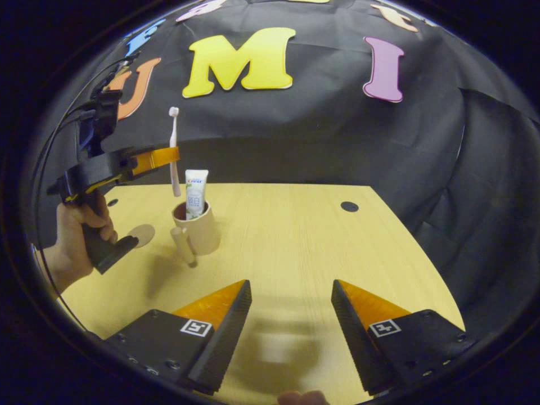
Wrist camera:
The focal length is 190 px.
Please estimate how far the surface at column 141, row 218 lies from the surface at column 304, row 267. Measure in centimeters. Around 48.4 cm, point to point.
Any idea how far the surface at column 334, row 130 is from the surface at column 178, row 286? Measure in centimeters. 59.2 cm or so.
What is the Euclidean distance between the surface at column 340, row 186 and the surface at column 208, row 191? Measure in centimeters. Roughly 45.4 cm in a straight line.
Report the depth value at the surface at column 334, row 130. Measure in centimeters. It's roughly 47.7 cm from the lens.
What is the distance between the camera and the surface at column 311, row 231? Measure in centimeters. It's roughly 40.1 cm from the lens.
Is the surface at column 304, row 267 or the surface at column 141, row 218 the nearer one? The surface at column 304, row 267 sits closer.
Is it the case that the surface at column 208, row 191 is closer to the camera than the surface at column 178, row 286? No.
